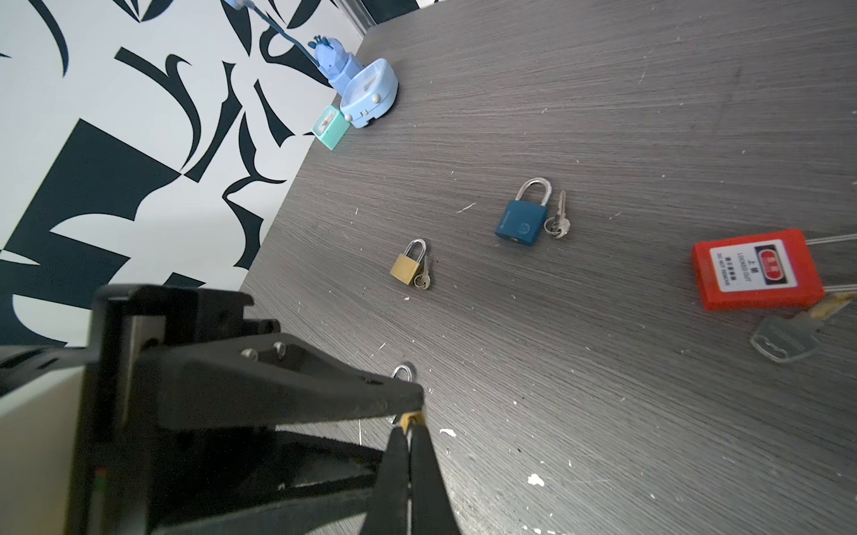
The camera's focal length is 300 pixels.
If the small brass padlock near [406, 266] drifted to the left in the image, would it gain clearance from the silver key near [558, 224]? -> yes
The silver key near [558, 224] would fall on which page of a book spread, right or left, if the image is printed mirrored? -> left
